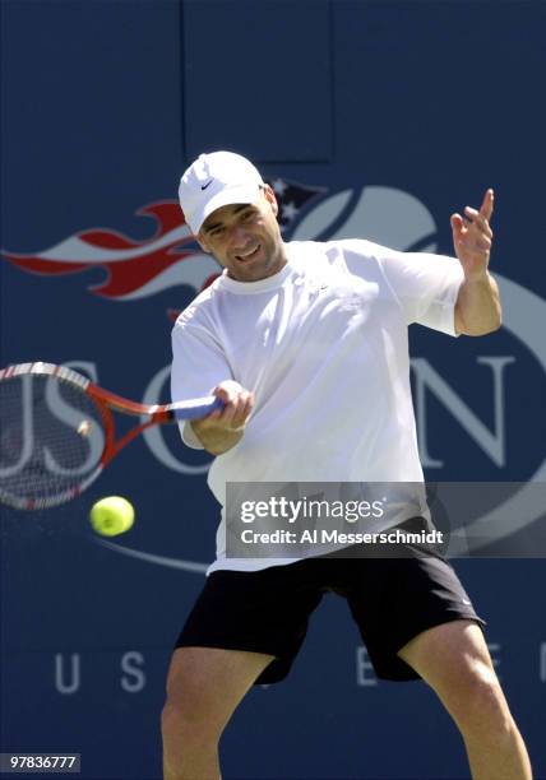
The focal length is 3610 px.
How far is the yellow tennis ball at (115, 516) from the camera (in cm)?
842.2
